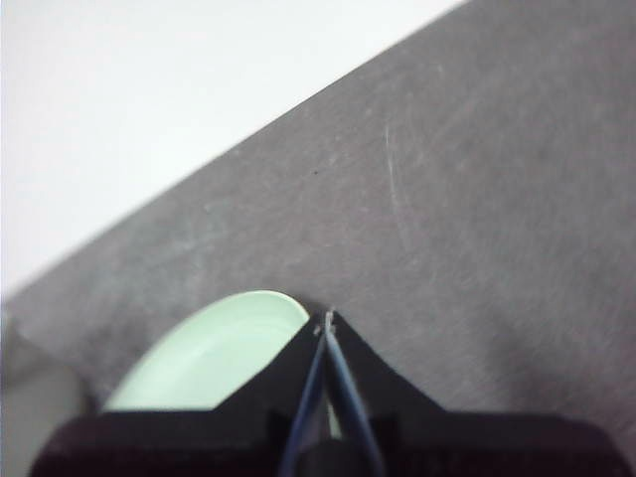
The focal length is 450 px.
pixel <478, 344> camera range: 9.4 in
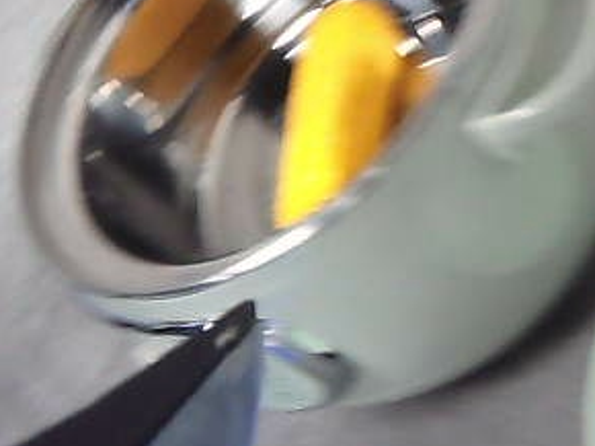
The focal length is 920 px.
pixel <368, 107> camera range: 15.6 in
